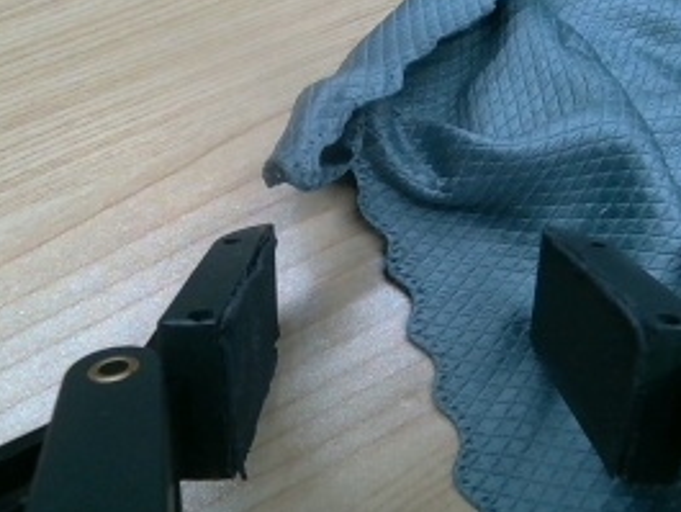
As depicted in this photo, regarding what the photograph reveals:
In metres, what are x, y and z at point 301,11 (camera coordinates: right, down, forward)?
(-0.011, -0.070, 0.157)

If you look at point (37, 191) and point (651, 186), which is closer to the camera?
point (651, 186)

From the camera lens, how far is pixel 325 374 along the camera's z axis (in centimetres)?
10.6

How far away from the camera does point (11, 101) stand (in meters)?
0.14

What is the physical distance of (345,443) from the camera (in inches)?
3.91

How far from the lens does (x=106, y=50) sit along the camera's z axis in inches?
5.90

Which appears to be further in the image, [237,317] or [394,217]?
[394,217]

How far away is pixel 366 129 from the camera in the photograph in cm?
12.5

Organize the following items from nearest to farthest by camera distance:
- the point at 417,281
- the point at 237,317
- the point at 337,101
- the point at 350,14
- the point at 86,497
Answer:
the point at 86,497, the point at 237,317, the point at 337,101, the point at 417,281, the point at 350,14

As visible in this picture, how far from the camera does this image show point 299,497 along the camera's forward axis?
0.10 metres

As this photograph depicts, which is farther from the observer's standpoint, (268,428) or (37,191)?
(37,191)

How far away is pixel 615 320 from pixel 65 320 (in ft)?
0.32

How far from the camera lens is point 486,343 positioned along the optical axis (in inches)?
4.22

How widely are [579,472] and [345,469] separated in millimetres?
39

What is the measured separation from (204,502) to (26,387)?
0.04m

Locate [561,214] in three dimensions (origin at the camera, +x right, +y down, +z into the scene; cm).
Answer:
(4.0, -0.7, 9.9)

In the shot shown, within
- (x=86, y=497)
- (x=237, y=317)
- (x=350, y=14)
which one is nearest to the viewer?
(x=86, y=497)

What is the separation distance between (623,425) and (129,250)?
97mm

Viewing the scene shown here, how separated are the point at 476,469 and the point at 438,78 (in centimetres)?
8.9

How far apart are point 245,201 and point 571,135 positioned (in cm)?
6.9

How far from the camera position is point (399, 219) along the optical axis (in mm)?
120

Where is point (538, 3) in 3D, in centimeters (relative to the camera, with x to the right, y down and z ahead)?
(4.7, -6.0, 12.9)

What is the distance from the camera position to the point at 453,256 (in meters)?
0.12
